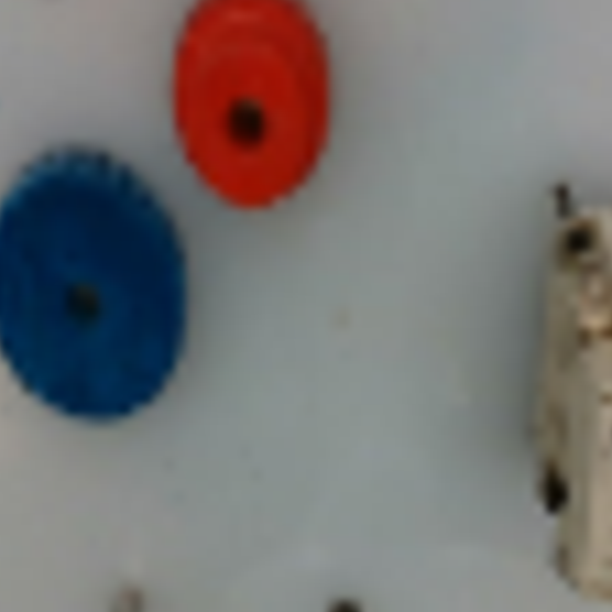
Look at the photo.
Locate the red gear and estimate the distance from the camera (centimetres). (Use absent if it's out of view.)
(245, 81), 25.0 cm

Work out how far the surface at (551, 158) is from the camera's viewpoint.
I'd say 27.3 cm.

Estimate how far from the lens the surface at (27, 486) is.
Roughly 33.1 cm from the viewpoint.

